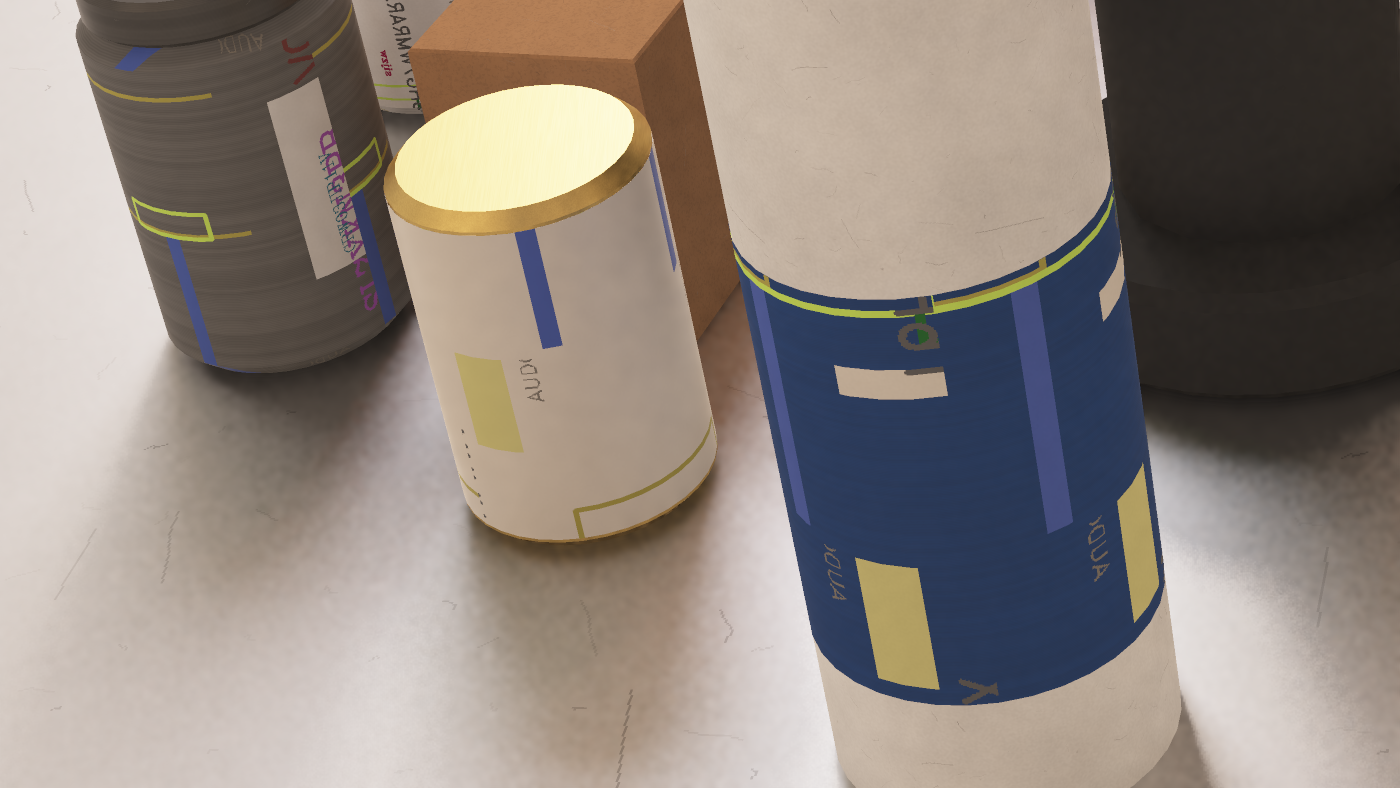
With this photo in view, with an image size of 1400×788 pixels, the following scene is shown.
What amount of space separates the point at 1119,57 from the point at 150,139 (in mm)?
286

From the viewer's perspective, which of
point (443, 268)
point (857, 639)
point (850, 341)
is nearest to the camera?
point (850, 341)

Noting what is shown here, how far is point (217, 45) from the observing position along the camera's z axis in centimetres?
103.1

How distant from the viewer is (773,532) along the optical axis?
979mm

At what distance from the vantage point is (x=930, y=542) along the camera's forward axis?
81.3 centimetres

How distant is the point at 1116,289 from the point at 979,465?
0.051 metres

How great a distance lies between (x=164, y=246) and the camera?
107.4 cm

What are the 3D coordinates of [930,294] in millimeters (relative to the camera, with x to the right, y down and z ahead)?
(50, -22, 775)

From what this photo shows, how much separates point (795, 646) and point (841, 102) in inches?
8.86

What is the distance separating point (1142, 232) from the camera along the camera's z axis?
1007 millimetres

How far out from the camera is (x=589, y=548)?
3.243 ft

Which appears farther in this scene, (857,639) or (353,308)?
(353,308)

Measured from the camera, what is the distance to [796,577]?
96.0cm

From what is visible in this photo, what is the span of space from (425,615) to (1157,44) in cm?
25.4

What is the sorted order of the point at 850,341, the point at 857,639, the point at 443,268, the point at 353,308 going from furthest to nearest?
the point at 353,308
the point at 443,268
the point at 857,639
the point at 850,341

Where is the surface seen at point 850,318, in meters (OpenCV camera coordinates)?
(0.033, -0.017, 0.783)

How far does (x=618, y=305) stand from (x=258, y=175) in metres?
0.153

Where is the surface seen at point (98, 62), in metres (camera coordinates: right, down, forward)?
(-0.177, -0.097, 1.044)

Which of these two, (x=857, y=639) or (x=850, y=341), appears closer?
(x=850, y=341)

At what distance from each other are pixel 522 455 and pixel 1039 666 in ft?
0.637

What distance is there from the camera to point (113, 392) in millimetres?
1103

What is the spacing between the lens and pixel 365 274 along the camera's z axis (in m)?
1.084
